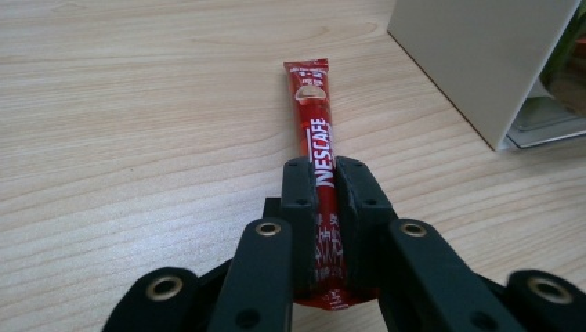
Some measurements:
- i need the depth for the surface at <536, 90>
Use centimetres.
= 15.1
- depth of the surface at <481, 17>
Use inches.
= 6.1
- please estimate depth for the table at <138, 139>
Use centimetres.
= 14.9
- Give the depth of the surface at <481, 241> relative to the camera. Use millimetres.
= 134
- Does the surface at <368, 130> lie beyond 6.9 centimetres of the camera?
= yes
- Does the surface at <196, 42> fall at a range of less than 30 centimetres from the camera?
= yes
